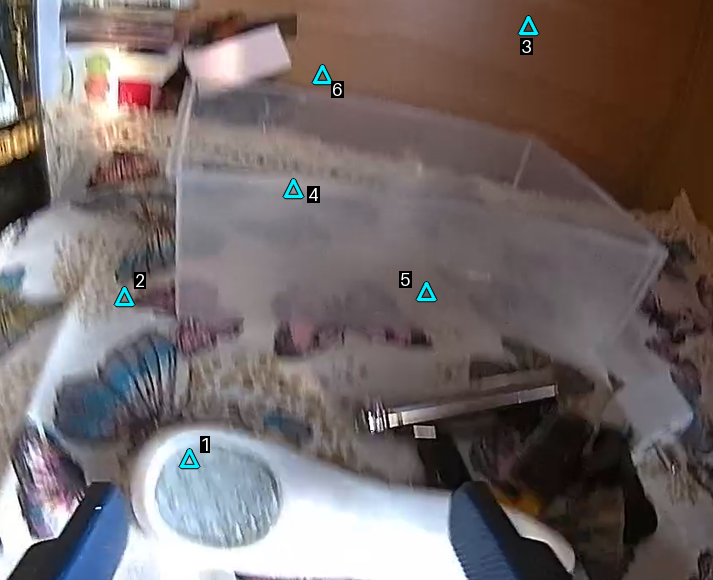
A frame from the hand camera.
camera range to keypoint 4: 191 mm
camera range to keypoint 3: 431 mm
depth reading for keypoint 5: 242 mm
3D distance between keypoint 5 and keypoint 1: 144 mm
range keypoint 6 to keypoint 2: 291 mm
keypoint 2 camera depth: 227 mm
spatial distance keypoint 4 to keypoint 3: 372 mm
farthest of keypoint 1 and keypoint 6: keypoint 6
